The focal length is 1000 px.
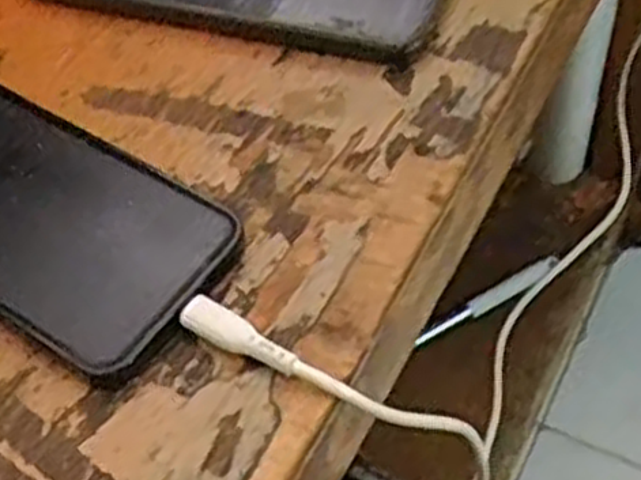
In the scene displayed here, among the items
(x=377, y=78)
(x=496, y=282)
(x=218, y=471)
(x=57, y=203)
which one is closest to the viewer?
(x=218, y=471)

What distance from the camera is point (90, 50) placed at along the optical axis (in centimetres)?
38.7

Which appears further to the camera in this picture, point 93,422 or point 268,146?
point 268,146

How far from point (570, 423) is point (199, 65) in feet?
2.66

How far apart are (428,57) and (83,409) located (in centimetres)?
18.2

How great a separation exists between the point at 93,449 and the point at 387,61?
0.18m

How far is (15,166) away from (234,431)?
0.424 ft

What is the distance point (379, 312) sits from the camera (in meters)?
0.31

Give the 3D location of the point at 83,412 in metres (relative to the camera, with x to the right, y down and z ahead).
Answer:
(-0.071, 0.052, 0.296)

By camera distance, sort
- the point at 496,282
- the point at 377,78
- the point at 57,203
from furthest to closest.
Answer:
the point at 496,282 → the point at 377,78 → the point at 57,203

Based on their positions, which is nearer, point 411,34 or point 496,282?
point 411,34

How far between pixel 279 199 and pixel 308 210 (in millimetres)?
12

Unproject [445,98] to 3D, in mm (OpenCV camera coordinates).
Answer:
(45, -51, 364)

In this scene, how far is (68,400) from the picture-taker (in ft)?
0.98

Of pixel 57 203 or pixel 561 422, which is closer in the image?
pixel 57 203

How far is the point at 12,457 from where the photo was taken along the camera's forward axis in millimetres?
287

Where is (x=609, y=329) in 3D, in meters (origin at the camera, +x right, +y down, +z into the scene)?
(0.325, 0.101, 1.151)

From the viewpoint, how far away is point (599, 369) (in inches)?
44.35

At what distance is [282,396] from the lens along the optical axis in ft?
0.97

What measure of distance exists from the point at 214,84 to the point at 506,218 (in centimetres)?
66.8

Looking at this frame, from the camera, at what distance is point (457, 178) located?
34.5 cm

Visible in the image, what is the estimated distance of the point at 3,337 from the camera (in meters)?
0.31

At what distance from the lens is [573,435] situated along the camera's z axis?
1082 mm
